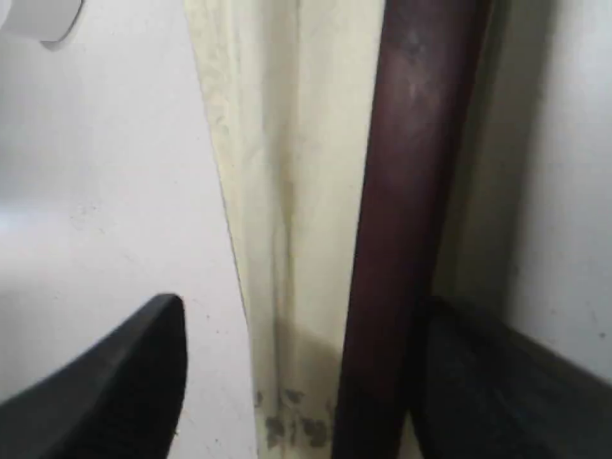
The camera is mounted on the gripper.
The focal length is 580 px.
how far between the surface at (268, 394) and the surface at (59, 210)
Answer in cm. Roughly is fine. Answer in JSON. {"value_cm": 25}
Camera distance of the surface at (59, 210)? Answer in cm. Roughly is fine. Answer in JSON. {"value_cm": 34}
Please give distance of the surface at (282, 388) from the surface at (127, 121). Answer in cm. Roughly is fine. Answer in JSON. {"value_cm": 16}
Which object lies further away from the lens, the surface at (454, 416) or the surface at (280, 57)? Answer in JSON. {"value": "surface at (280, 57)"}
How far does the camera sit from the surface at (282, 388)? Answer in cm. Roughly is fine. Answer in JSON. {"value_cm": 13}
